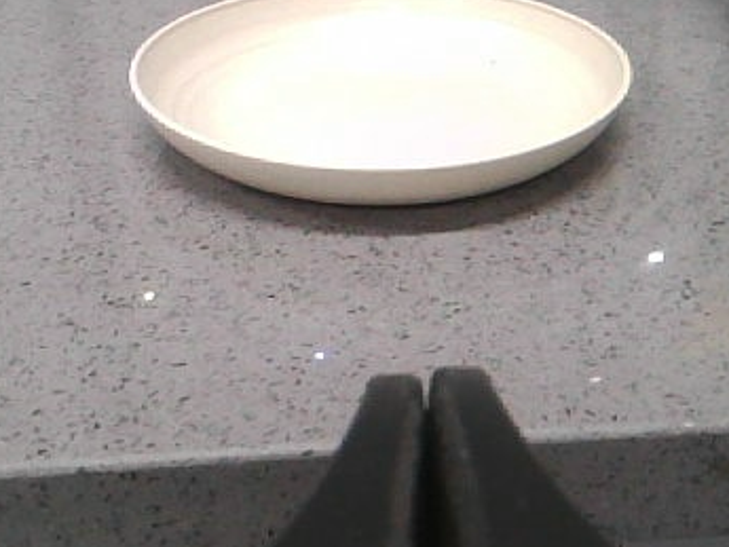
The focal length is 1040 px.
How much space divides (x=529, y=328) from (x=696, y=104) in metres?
0.183

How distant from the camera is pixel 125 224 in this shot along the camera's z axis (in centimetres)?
35.7

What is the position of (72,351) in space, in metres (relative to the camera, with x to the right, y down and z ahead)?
(-0.080, 0.021, 0.299)

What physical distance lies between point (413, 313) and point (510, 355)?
33 millimetres

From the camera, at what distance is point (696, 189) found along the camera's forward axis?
37.2cm

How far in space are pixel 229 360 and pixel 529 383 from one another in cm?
8.2

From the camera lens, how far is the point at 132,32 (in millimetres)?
517

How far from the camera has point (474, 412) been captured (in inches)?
4.20

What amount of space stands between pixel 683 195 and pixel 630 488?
13.2cm

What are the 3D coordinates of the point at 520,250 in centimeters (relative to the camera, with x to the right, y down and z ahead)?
(5.0, -0.7, 33.8)

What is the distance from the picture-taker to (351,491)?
92 millimetres

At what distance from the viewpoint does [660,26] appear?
0.517m

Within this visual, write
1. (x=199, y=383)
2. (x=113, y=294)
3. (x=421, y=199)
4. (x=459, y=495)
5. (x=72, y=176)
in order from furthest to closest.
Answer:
(x=72, y=176) → (x=421, y=199) → (x=113, y=294) → (x=199, y=383) → (x=459, y=495)

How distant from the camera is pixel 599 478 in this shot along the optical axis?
10.78 inches

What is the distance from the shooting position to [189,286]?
324 mm

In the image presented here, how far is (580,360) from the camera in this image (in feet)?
0.953

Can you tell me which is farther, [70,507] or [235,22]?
[235,22]

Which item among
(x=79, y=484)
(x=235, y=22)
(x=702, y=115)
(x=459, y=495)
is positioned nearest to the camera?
(x=459, y=495)

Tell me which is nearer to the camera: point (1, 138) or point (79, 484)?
point (79, 484)

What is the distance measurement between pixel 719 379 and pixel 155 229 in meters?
0.184

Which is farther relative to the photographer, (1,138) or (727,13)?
(727,13)

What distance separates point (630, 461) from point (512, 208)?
0.116 m

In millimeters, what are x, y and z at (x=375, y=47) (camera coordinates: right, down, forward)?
(5, -102, 471)
